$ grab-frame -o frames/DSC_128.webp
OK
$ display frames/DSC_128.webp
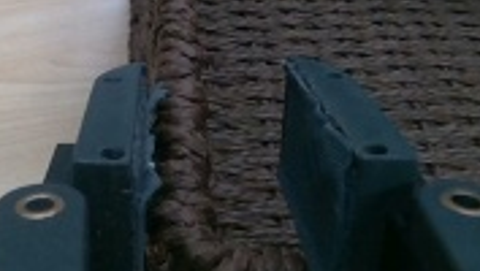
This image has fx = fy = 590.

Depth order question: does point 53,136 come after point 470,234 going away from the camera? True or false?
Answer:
true
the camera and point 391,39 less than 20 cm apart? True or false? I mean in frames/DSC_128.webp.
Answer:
false
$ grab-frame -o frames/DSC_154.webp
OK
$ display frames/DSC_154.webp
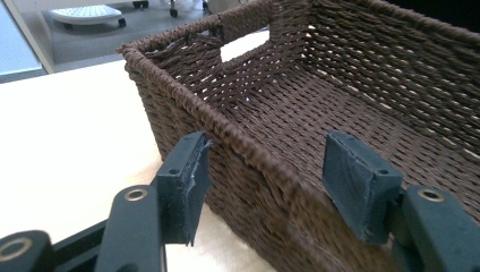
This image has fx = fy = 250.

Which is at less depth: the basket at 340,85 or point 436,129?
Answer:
point 436,129
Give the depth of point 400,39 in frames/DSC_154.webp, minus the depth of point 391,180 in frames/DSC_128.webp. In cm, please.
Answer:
19.4 cm
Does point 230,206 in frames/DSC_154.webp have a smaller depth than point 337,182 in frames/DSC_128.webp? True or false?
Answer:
false
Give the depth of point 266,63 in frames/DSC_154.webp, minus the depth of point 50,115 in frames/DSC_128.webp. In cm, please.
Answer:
7.8 cm
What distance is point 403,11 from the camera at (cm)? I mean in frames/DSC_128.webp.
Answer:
31.9 cm
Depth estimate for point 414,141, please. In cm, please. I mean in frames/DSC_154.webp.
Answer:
28.2 cm
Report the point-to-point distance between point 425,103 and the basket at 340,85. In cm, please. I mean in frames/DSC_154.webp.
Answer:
10.1 cm
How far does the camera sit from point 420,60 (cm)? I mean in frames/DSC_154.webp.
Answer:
26.7 cm
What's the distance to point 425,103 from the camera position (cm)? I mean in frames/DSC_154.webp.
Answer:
28.1 cm
